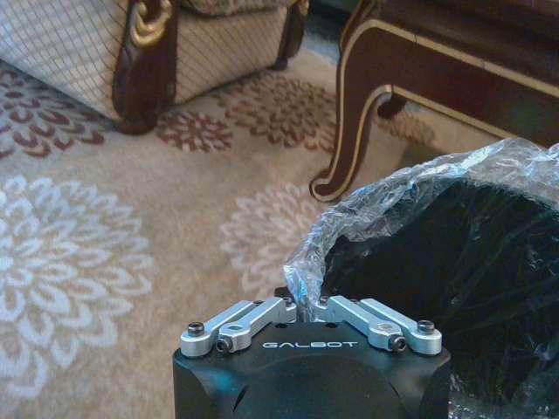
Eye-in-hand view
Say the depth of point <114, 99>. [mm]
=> Roughly 777 mm
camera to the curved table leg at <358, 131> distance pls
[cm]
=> Roughly 73.7 cm
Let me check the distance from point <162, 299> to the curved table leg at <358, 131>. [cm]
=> Roughly 51.1 cm
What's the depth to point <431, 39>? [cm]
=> Roughly 58.7 cm
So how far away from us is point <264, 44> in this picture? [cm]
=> Roughly 124.2 cm
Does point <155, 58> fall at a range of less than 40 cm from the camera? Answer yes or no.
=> No
